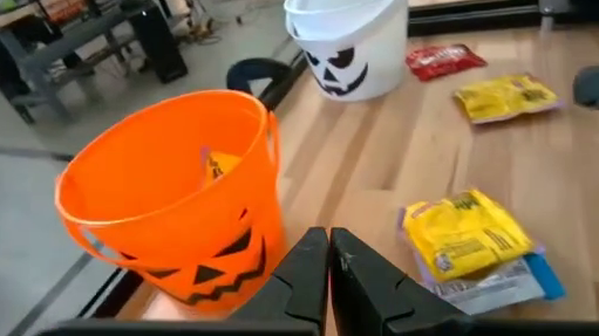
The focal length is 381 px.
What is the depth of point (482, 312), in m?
0.22
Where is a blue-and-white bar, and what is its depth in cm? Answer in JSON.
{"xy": [502, 288], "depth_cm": 21.8}
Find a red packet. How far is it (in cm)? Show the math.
Position in the image: (444, 58)
Opposite edges: (409, 69), (472, 51)
Size in the image = √((472 - 409)² + (69 - 51)²) = 66 px
Physical size ≈ 7.9 cm
Depth = focal length · physical size / size in the image = 381 · 7.9 / 66 = 45.6 cm
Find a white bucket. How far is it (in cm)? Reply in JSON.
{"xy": [350, 28], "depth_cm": 39.2}
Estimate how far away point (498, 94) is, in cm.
38.5
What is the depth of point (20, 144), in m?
2.93
